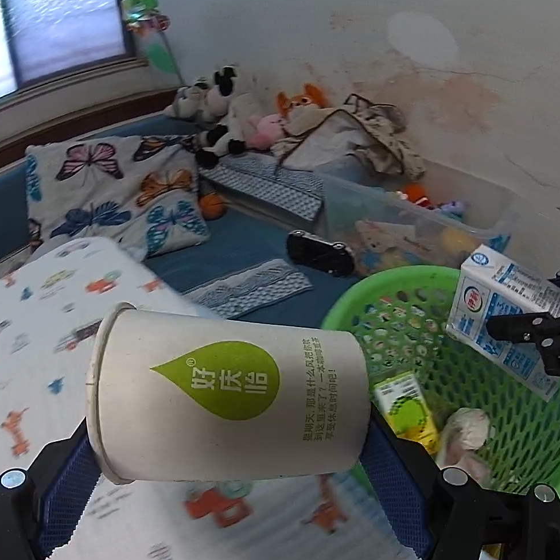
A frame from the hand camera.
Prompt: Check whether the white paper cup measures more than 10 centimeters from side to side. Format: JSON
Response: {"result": false}

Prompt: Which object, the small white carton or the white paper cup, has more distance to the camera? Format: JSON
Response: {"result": "small white carton"}

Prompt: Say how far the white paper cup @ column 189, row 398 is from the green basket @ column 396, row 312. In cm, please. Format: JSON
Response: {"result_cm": 31.7}

